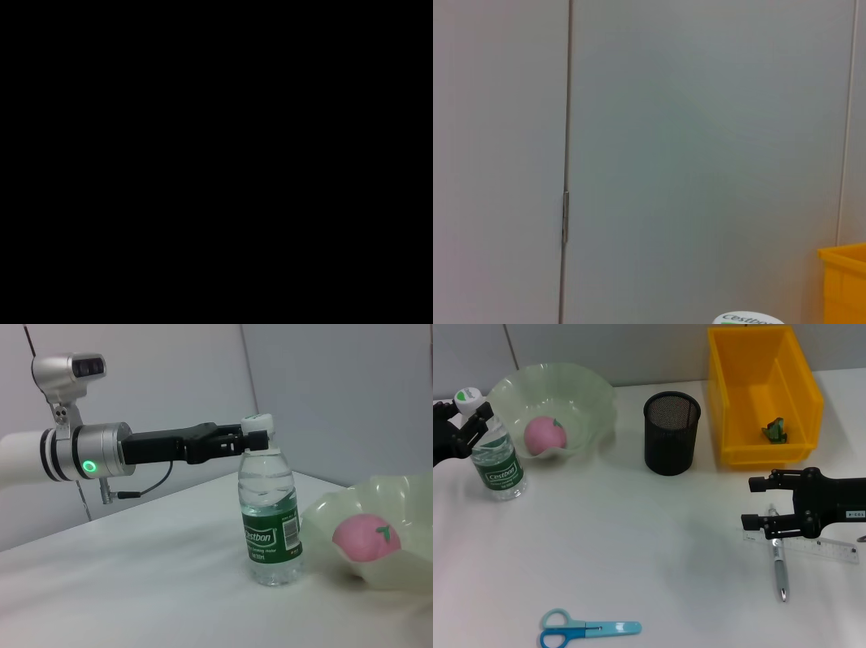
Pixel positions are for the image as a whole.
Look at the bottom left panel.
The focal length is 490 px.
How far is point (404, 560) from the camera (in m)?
0.43
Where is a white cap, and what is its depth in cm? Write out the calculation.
Pixel: (256, 419)
Opposite edges: (242, 428), (273, 425)
Size in the image = sqrt((273 - 242)^2 + (428 - 425)^2) = 31 px
Actual size ≈ 3.0 cm
Depth = focal length * actual size / size in the image = 490 * 3.0 / 31 = 47.4 cm
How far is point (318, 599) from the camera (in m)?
0.50
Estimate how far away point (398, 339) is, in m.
0.58
